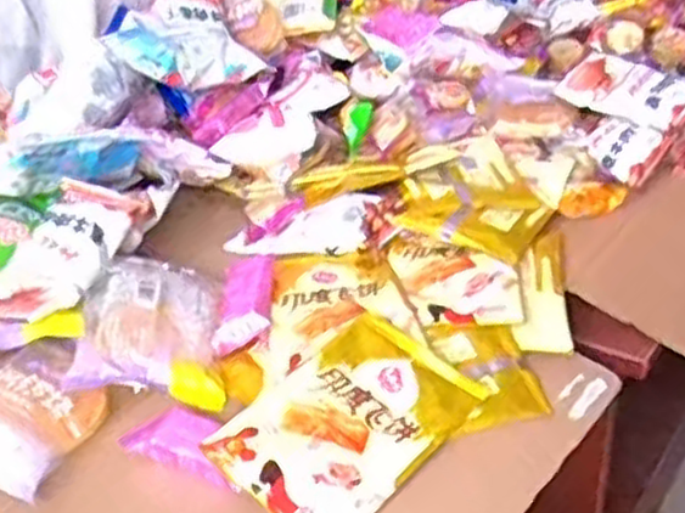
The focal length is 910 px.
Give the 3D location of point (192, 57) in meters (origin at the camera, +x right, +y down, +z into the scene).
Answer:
(-0.121, -0.161, 0.757)

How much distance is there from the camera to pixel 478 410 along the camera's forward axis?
0.566 metres

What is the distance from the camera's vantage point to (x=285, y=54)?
91.2cm

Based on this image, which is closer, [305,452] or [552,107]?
[305,452]

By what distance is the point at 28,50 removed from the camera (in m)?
0.863

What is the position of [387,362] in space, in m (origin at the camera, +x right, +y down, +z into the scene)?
(0.029, 0.069, 0.581)

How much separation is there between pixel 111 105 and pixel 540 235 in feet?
1.210

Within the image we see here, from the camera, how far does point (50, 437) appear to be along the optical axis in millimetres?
550

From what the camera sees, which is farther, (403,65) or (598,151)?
(403,65)

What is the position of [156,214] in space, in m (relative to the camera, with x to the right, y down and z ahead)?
(-0.142, -0.032, 0.708)

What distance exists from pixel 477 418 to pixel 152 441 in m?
0.201

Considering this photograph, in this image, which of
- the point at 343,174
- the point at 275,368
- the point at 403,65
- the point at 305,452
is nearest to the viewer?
the point at 305,452

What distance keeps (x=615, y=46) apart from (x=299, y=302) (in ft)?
1.714

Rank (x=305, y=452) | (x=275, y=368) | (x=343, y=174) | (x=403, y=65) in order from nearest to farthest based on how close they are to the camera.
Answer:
(x=305, y=452) → (x=275, y=368) → (x=343, y=174) → (x=403, y=65)

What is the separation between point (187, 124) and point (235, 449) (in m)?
0.384

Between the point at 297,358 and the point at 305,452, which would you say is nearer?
the point at 305,452

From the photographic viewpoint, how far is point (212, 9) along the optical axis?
2.966 ft

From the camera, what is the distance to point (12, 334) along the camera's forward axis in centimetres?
60.4

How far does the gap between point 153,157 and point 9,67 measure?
182mm

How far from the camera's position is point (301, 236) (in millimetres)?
727

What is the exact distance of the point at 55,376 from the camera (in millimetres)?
582

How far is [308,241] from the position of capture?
723 mm

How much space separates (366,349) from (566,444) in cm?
14.2
